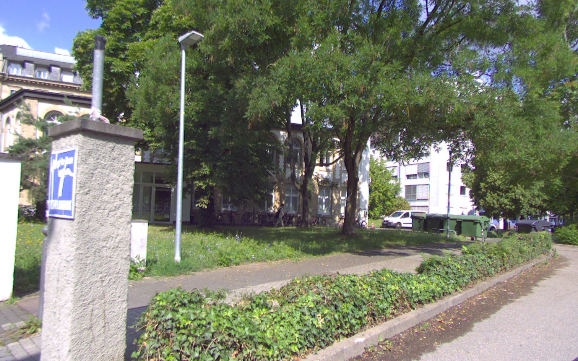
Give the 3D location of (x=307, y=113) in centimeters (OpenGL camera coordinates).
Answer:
(38, 138, -824)

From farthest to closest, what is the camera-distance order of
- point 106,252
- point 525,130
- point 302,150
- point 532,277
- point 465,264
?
point 302,150
point 525,130
point 532,277
point 465,264
point 106,252

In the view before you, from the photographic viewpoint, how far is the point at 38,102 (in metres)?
22.7

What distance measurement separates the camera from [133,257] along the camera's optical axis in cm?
662

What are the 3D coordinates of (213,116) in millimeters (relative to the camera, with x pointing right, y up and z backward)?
(-3020, 2462, -15081)

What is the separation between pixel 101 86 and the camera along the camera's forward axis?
9.58 feet

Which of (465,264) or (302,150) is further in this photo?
(302,150)

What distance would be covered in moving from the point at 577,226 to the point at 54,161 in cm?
2807

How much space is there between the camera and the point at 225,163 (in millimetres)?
13327

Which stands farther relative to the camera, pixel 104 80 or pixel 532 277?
pixel 532 277

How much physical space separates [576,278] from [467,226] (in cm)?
1358

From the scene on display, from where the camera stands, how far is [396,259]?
10.2m

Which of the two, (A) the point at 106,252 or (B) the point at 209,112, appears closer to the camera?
(A) the point at 106,252

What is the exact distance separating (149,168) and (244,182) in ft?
38.5

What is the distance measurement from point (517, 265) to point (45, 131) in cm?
2055

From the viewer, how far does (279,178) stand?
2917cm

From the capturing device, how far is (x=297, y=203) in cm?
3000

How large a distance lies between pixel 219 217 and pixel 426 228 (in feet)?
46.9

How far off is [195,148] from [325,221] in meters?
16.9

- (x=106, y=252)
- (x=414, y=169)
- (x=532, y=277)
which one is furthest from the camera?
(x=414, y=169)

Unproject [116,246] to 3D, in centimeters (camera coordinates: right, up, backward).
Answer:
(-305, -113, -643)

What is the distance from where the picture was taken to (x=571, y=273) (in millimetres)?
10915

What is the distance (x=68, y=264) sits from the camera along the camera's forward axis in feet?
21.4
